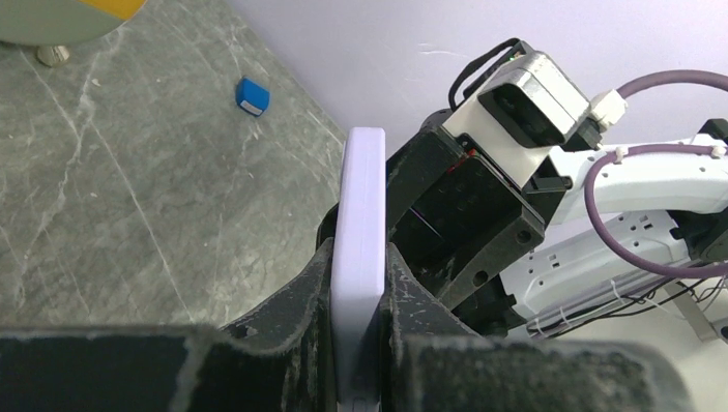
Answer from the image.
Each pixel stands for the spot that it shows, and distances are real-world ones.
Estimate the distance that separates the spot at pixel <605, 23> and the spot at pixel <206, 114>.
583 millimeters
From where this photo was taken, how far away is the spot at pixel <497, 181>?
239 millimeters
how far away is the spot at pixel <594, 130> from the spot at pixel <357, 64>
615 millimeters
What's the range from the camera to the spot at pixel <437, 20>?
705 millimeters
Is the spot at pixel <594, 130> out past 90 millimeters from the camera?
yes
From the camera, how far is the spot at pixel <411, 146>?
228 millimeters
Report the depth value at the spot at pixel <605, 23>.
640 millimeters
